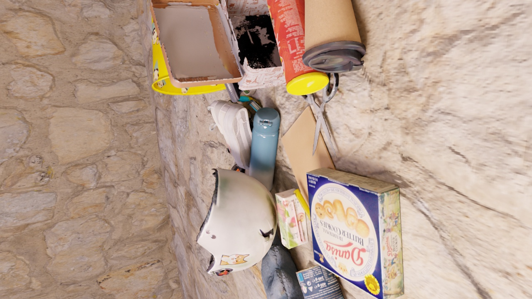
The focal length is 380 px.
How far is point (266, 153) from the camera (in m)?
0.877
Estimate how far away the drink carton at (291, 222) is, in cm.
84.6
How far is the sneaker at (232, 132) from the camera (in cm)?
91.9
